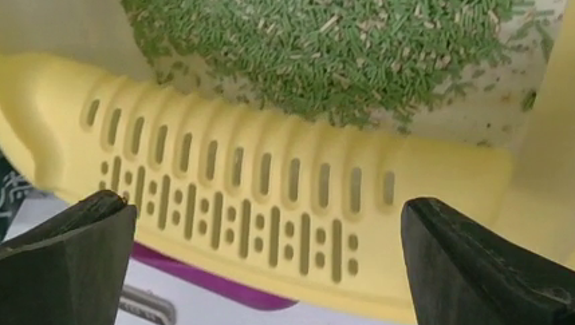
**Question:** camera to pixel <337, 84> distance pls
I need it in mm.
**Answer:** approximately 275 millimeters

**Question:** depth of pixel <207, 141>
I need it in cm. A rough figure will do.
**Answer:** approximately 23 centimeters

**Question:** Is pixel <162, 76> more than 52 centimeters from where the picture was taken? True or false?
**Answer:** false

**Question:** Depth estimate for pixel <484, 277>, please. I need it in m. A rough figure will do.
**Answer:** approximately 0.09 meters

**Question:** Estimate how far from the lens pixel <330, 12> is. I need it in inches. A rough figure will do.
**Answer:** approximately 10 inches

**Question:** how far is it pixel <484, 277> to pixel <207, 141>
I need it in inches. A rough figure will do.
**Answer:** approximately 6 inches

